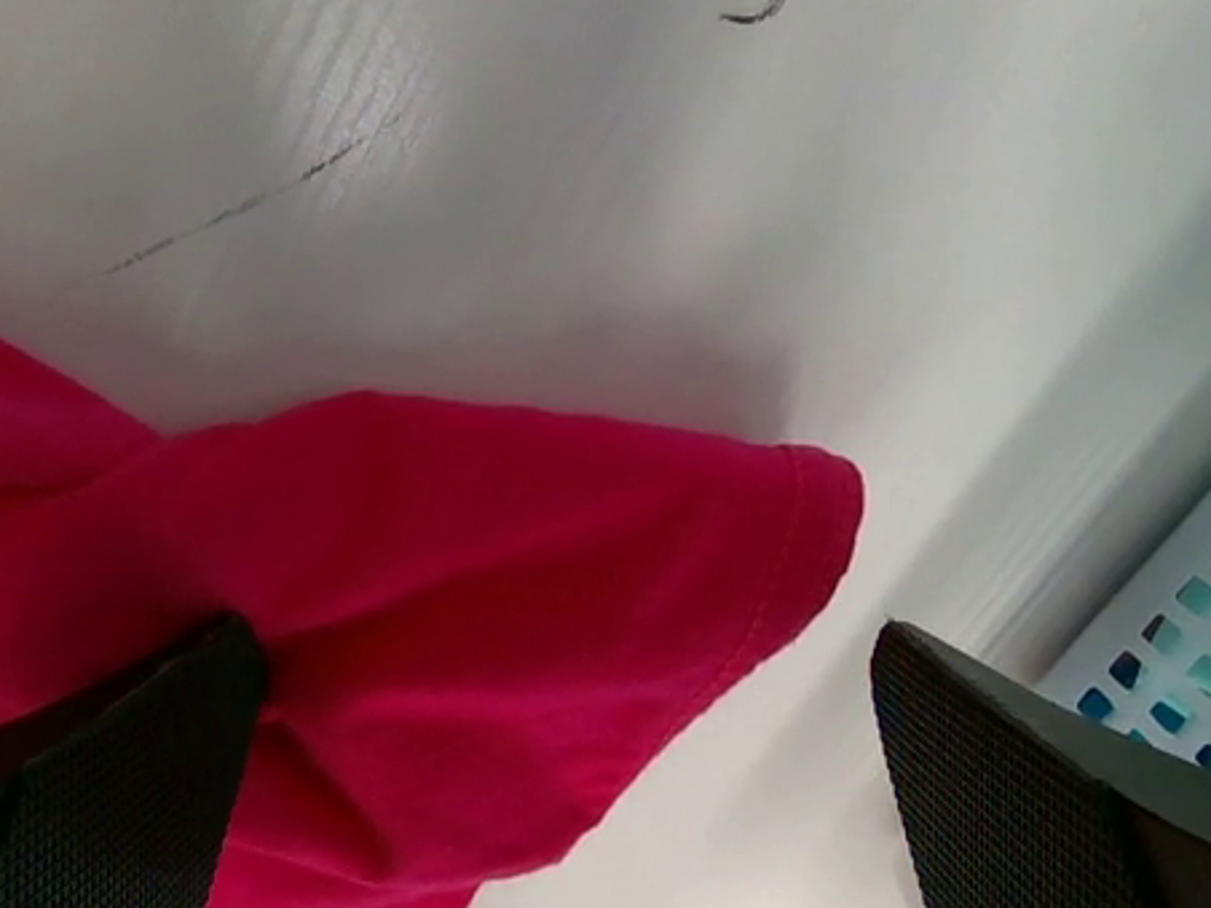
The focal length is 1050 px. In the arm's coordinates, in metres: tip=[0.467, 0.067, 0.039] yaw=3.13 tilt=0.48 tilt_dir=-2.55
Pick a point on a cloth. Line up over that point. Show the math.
Cloth: at (499, 601)
Where the gripper would land: (557, 634)
Offset right in the image ≈ -0.008 m
Offset up in the image ≈ 0.009 m
Image right, in the arm's axes = (cos(yaw), sin(yaw)) = (cos(3.13), sin(3.13)) = (-1.000, 0.012)
Image up, in the arm's axes = (-sin(yaw), cos(yaw)) = (-0.012, -1.000)
Move = offset right * image right + offset up * image up = -0.008 * (-1.000, 0.012) + 0.009 * (-0.012, -1.000) = (0.008, -0.009) m
New position = tip + move = (0.467, 0.067) + (0.008, -0.009) = (0.475, 0.058) m
Length of the move = sqrt(0.008^2 + (-0.009)^2) = 0.012 m
Lined up to begin with (within 0.02 m)? 0.012 < 0.02, so yes
